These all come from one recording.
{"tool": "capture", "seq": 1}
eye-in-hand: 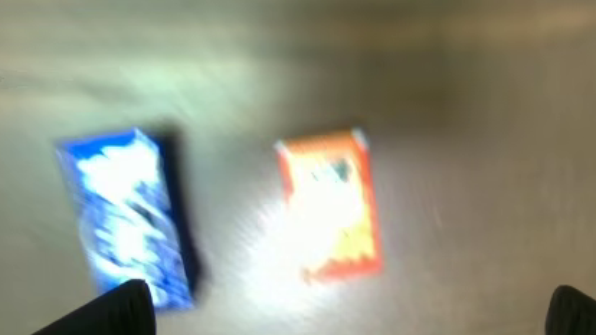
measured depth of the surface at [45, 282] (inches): 8.5
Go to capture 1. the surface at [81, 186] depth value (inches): 7.3
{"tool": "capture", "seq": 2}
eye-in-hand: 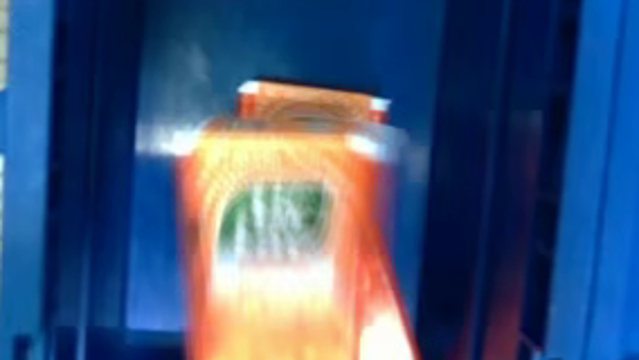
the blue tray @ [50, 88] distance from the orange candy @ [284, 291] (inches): 2.5
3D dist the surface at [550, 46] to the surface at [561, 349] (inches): 2.0
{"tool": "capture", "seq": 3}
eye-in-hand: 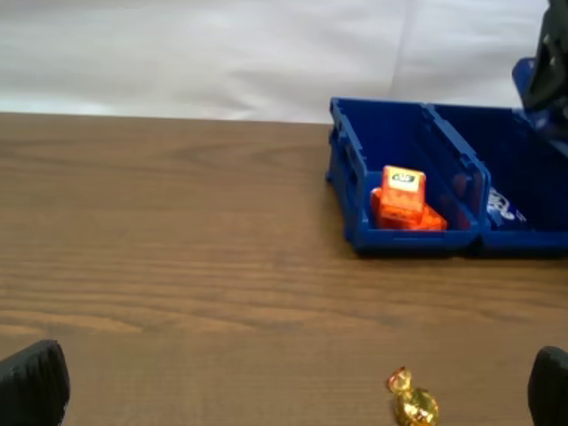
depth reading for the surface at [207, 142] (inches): 21.6
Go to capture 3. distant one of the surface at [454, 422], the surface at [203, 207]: surface at [203, 207]
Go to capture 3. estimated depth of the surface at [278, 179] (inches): 19.4
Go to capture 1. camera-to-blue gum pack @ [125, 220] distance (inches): 7.4
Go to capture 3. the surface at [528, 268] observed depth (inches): 15.8
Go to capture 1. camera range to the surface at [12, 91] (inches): 7.9
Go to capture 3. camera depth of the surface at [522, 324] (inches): 13.6
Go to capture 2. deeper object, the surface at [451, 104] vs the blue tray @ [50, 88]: surface at [451, 104]
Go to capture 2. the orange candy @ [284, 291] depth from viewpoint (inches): 5.9
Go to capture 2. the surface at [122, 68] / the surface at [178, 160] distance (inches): 1.4
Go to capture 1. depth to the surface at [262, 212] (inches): 8.4
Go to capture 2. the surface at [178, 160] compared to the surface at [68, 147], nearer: surface at [68, 147]
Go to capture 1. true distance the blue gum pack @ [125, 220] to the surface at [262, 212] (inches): 2.2
